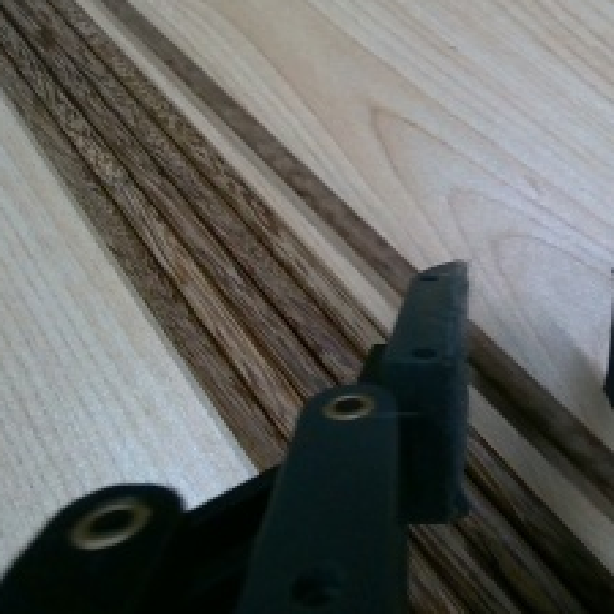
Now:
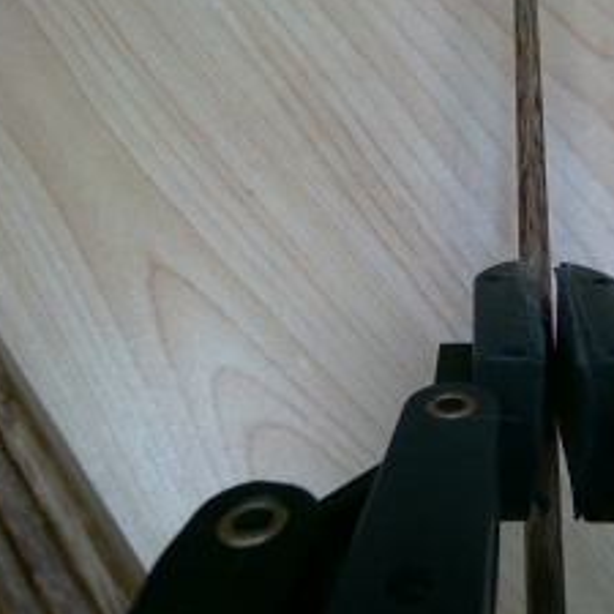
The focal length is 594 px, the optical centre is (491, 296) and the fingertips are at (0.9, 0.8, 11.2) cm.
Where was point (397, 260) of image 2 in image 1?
[603, 96]
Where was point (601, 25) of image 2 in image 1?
out of view
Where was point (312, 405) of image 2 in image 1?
[554, 219]
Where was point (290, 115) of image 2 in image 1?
out of view
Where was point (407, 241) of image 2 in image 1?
[611, 81]
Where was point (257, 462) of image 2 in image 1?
[507, 266]
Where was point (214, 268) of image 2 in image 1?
[431, 109]
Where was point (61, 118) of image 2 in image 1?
out of view
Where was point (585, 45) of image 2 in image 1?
out of view
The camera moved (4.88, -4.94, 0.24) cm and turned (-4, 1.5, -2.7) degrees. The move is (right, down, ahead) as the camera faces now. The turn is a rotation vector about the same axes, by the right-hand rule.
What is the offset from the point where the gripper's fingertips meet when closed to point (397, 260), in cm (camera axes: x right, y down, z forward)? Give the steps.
In image 1: (603, 96)
Lens distortion: small
Corrected for the turn = (603, 96) rotated by (4, -1.5, 2.7) degrees = (600, 55)
Disparity in y = 55 - 260 = -205 px
Pixels from centre = 55 - 296 = -241 px
Depth = (focal length * move down - pixels from centre * move ahead) / disparity = (594 * (-4.94) - (-241) * 0.24) / (-205) = (-2934.36 - (-57.84)) / (-205) = -2876.52 / (-205) = 14.0 cm
Right of the camera = (x - centre x) * depth / focal length = (397 - 491) * 14.0 / 594 = -2.2 cm
Down from the camera = (y - centre y) * depth / focal length = (260 - 296) * 14.0 / 594 = -0.8 cm
Offset = (right, down, depth) - fingertips = (-2.2, -0.8, 14.0) - (0.9, 0.8, 11.2) = (-3.1, -1.6, 2.8) cm
Between the fingers? no
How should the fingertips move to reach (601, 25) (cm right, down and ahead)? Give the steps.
In image 1: out of view, so can't triangulate
Estimated depth: about 17.0 cm
Right of the camera = (x - centre x) * depth / focal length = (601 - 491) * 17.0 / 594 = 3.1 cm
Down from the camera = (y - centre y) * depth / focal length = (25 - 296) * 17.0 / 594 = -7.8 cm
Offset = (right, down, depth) - fingertips = (3.1, -7.8, 17.0) - (0.9, 0.8, 11.2) = (2.2, -8.6, 5.8) cm
Between the fingers? no
